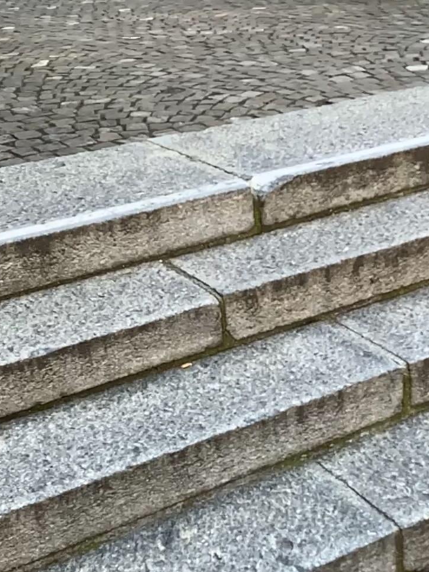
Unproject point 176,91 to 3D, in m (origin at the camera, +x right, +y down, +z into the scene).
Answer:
(-0.15, -0.80, 3.91)

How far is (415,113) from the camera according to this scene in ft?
10.9

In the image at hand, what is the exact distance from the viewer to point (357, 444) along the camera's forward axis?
2158 millimetres

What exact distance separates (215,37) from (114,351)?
3.21 m

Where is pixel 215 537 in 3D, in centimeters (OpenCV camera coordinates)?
(0, 52, 188)

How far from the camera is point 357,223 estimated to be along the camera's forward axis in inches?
106

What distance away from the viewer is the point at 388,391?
2.22 metres

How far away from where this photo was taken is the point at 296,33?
5.04m

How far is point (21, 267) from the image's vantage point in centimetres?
236

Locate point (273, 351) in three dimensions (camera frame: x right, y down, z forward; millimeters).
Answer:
(147, 163, 2306)

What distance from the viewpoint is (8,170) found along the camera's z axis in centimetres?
295

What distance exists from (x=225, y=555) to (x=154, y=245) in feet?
3.13

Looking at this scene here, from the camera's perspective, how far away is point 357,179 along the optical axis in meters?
2.86

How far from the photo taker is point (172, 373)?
7.32ft
